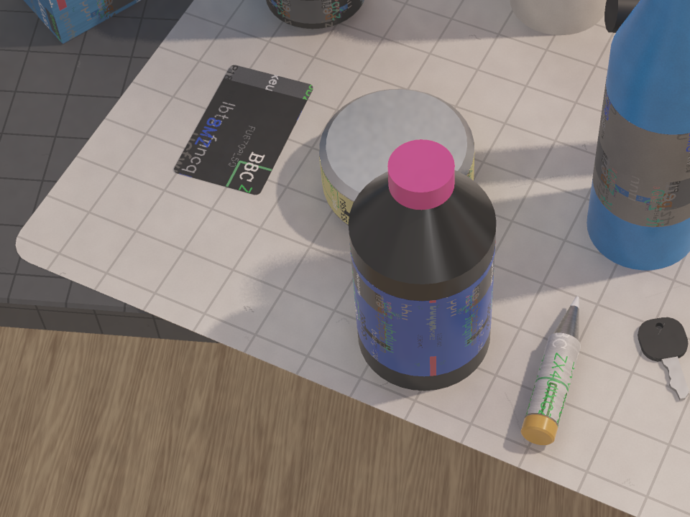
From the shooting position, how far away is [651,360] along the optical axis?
2.515 feet

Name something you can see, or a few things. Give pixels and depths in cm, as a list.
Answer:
- marker [553,380]: 74.4 cm
- card [244,129]: 86.7 cm

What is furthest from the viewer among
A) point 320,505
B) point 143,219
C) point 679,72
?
point 320,505

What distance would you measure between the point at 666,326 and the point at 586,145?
128 mm

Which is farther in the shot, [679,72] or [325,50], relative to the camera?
[325,50]

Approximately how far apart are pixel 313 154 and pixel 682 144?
0.230 metres

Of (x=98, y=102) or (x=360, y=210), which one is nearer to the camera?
(x=360, y=210)

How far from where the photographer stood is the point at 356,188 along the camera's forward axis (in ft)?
2.610

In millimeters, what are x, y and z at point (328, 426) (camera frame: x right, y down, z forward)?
(-16, 164, 1459)

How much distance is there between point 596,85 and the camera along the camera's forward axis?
34.36 inches

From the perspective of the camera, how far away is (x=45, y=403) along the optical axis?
4.891ft

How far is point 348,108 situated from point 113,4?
0.185m

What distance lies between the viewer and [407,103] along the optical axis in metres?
0.827

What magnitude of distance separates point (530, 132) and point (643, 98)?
169 mm

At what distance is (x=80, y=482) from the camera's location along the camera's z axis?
1.439 m

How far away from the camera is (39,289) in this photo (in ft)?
2.665

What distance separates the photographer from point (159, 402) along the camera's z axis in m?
1.484

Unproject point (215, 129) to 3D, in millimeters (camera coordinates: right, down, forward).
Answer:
(-76, -75, 868)
